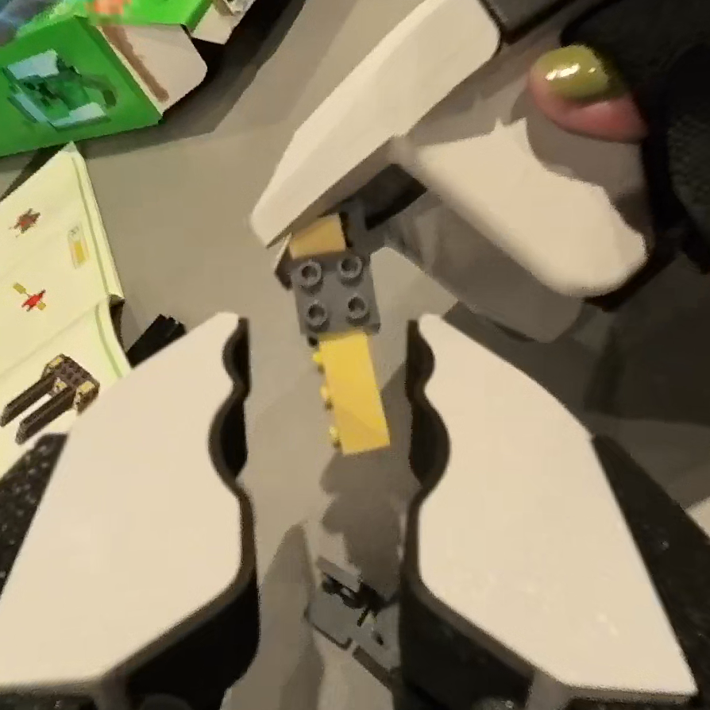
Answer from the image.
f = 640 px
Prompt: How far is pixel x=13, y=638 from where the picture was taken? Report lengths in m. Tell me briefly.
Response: 0.064 metres from the camera.

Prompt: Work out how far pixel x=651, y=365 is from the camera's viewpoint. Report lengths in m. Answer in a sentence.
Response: The depth is 0.179 metres.

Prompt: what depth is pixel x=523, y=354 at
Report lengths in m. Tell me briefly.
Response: Close to 0.198 metres.

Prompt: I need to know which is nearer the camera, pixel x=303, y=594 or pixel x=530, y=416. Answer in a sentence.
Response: Pixel x=530, y=416 is nearer.

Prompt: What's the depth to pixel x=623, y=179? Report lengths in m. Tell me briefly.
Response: About 0.117 metres from the camera.

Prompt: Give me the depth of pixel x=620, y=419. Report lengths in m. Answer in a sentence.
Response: Its depth is about 0.174 metres.

